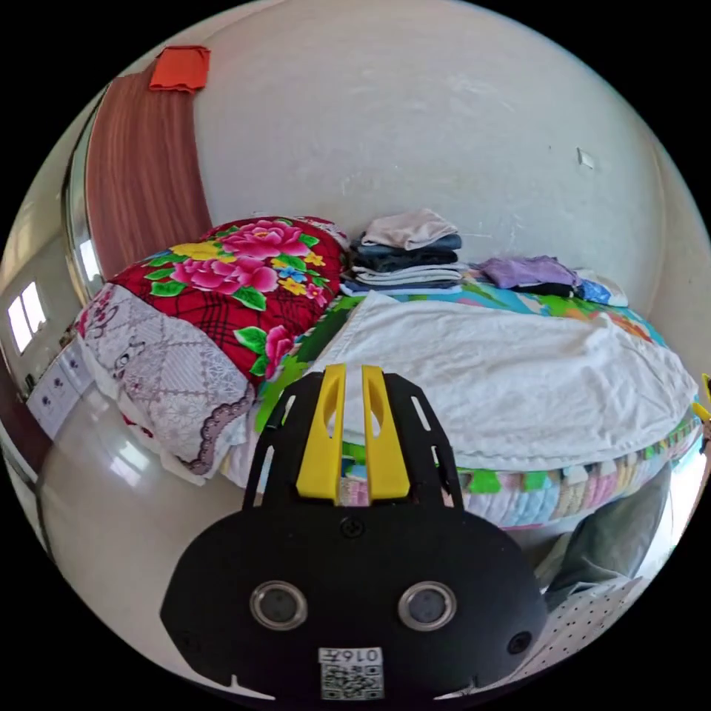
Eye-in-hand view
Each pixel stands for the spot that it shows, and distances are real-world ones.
Distance, pixel (303, 320) to pixel (289, 295)?
=> 7.2 cm.
distance from camera to pixel (415, 358)?
=> 38.6 cm.
I need the actual distance from pixel (266, 241) to pixel (461, 338), not the on-screen one.
=> 66.8 cm.
Could you estimate how far pixel (461, 338) is from the camera?
=> 41.2 cm.
